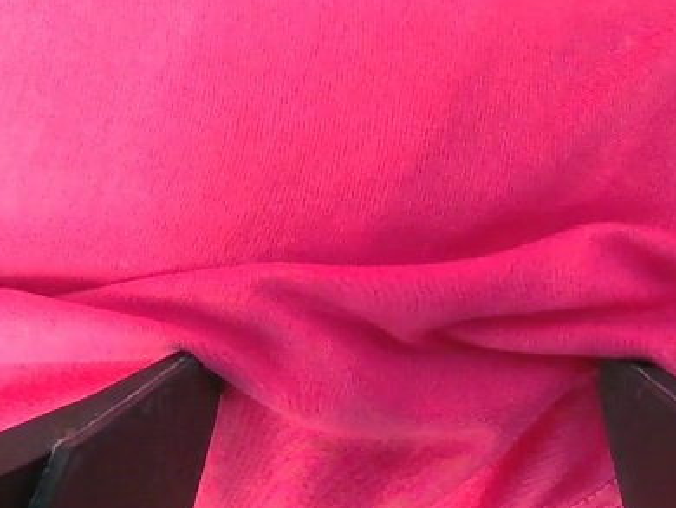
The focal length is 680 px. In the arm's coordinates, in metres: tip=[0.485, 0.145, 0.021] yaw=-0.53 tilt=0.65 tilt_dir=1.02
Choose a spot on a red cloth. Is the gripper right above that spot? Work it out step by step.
Red cloth: at (409, 144)
Going straight down, the gripper lands at: (405, 365)
Offset right in the picture ≈ 0.000 m
Offset up in the picture ≈ 0.048 m
Picture right, in the arm's axes = (cos(yaw), sin(yaw)) = (cos(-0.53), sin(-0.53)) = (0.863, -0.506)
Picture up, in the arm's axes = (-sin(yaw), cos(yaw)) = (0.506, 0.863)
Move = offset right × picture right + offset up × picture up = 0.000 × (0.863, -0.506) + 0.048 × (0.506, 0.863) = (0.024, 0.041) m
New position = tip + move = (0.485, 0.145) + (0.024, 0.041) = (0.509, 0.186) m
Distance to move = √(0.024² + 0.041²) = 0.048 m
Lined up (within 0.02 m)? 0.048 ≥ 0.02, so no
